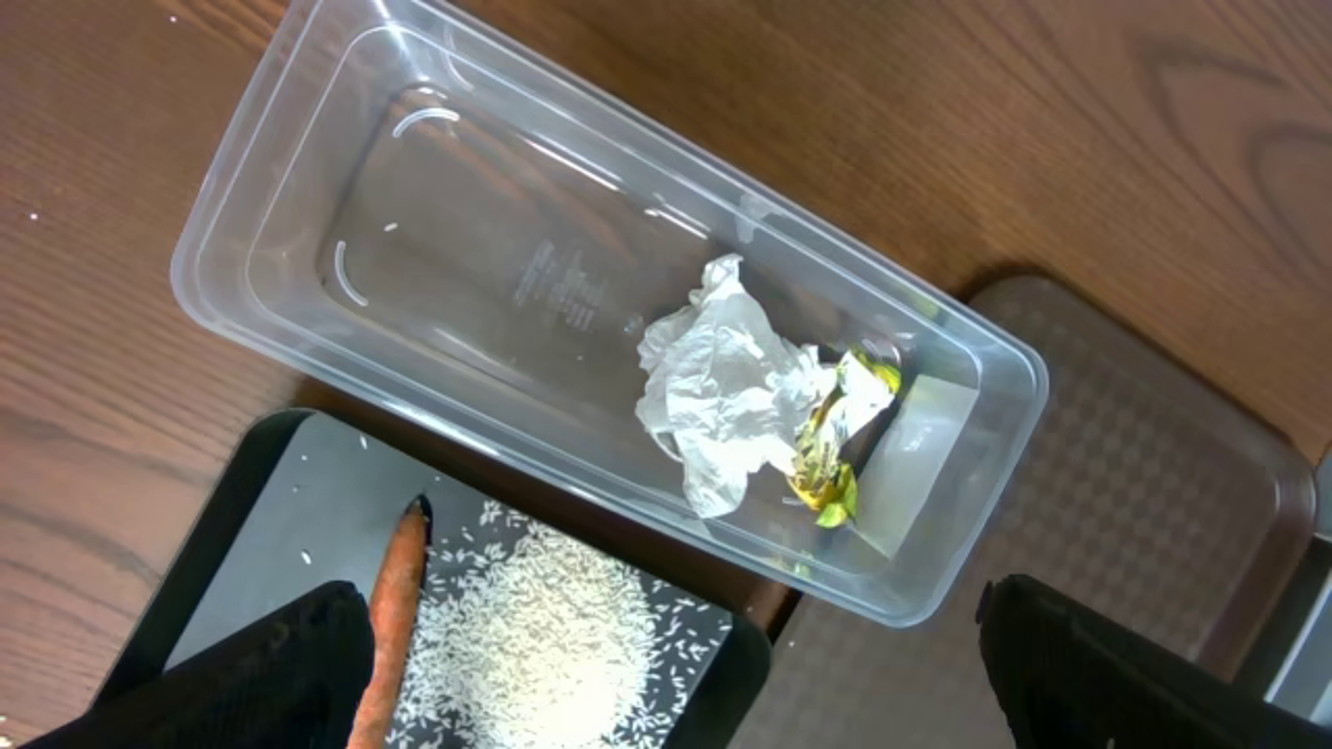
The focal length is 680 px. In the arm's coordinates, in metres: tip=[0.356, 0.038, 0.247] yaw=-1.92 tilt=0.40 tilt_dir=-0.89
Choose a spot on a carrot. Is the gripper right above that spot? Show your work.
Carrot: at (396, 596)
Spot straight below the gripper: (561, 386)
Offset right in the picture: about -0.081 m
Offset up in the picture: about -0.099 m
Picture right, in the arm's axes = (cos(yaw), sin(yaw)) = (cos(-1.92), sin(-1.92)) = (-0.342, -0.940)
Picture up, in the arm's axes = (-sin(yaw), cos(yaw)) = (0.940, -0.342)
Move = offset right * picture right + offset up * picture up = -0.081 * (-0.342, -0.940) + (-0.099) * (0.940, -0.342) = (-0.065, 0.110) m
New position = tip + move = (0.356, 0.038) + (-0.065, 0.110) = (0.291, 0.148) m
Length of the move = sqrt((-0.065)^2 + 0.110^2) = 0.128 m
Lined up (within 0.02 m)? 0.128 >= 0.02, so no
